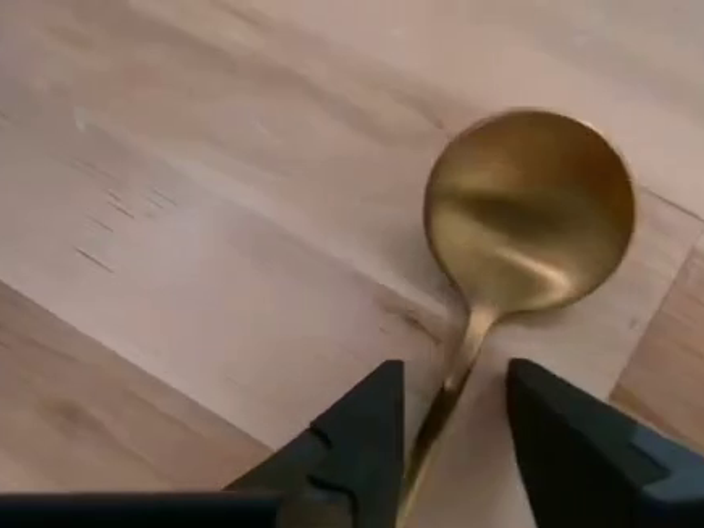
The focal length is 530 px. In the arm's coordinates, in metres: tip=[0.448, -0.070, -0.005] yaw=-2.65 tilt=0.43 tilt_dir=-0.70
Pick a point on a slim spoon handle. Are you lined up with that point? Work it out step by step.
Slim spoon handle: pixel (481, 317)
Spot straight below the gripper: (465, 378)
Offset right in the picture ≈ 0.003 m
Offset up in the picture ≈ 0.013 m
Picture right, in the arm's axes = (cos(yaw), sin(yaw)) = (cos(-2.65), sin(-2.65)) = (-0.882, -0.472)
Picture up, in the arm's axes = (-sin(yaw), cos(yaw)) = (0.472, -0.882)
Move = offset right × picture right + offset up × picture up = 0.003 × (-0.882, -0.472) + 0.013 × (0.472, -0.882) = (0.003, -0.013) m
Target = tip + move = (0.448, -0.070) + (0.003, -0.013) = (0.451, -0.083) m
Length of the move = √(0.003² + (-0.013)²) = 0.013 m
Lined up (within 0.02 m)? 0.013 < 0.02, so yes
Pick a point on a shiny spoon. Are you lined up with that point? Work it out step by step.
Shiny spoon: pixel (528, 204)
Spot straight below the gripper: (465, 378)
Offset right in the picture ≈ 0.013 m
Offset up in the picture ≈ 0.035 m
Picture right, in the arm's axes = (cos(yaw), sin(yaw)) = (cos(-2.65), sin(-2.65)) = (-0.882, -0.472)
Picture up, in the arm's axes = (-sin(yaw), cos(yaw)) = (0.472, -0.882)
Move = offset right × picture right + offset up × picture up = 0.013 × (-0.882, -0.472) + 0.035 × (0.472, -0.882) = (0.005, -0.037) m
Target = tip + move = (0.448, -0.070) + (0.005, -0.037) = (0.453, -0.107) m
Length of the move = √(0.005² + (-0.037)²) = 0.037 m
Lined up (within 0.02 m)? 0.037 ≥ 0.02, so no
